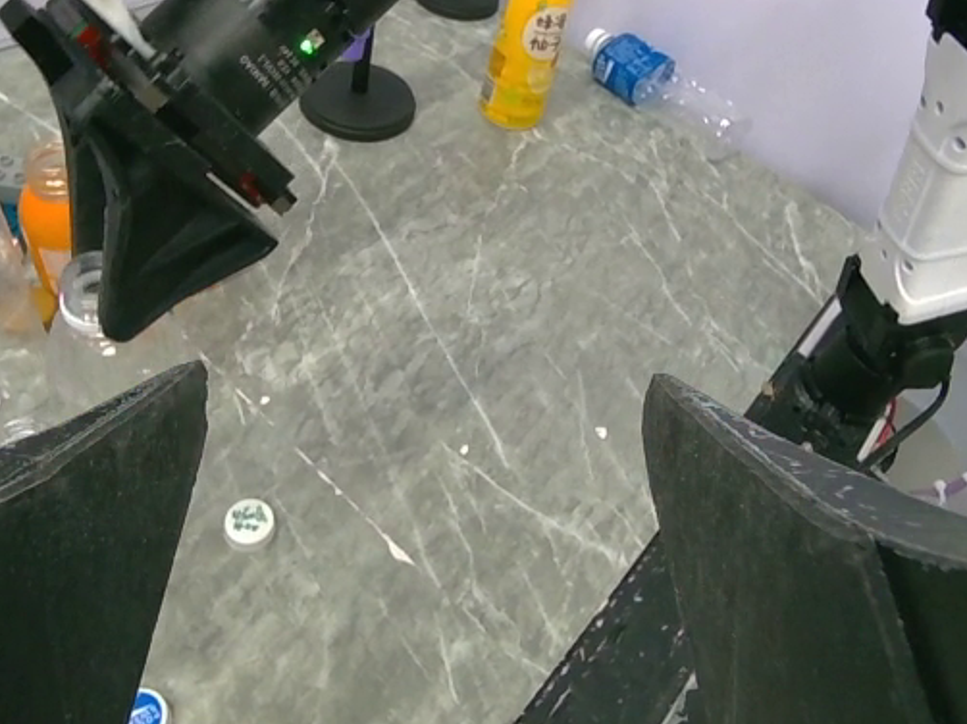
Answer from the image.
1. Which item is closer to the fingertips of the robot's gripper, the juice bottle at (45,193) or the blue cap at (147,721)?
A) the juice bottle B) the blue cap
B)
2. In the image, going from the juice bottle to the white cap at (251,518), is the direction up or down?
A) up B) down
B)
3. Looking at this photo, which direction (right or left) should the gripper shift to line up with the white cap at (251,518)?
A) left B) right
A)
